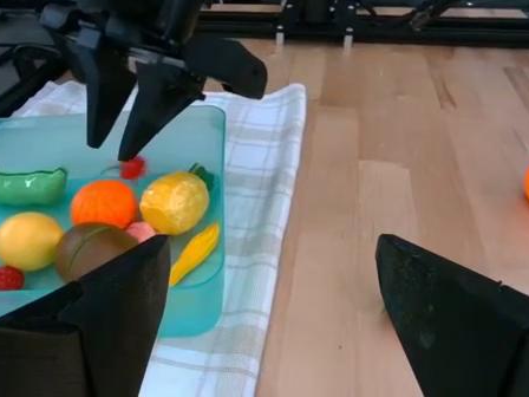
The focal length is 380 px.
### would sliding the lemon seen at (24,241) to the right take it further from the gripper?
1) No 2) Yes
1) No

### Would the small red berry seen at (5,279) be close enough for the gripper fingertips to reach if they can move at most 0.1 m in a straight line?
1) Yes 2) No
2) No

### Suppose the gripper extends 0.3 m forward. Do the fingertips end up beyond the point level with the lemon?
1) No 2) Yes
2) Yes

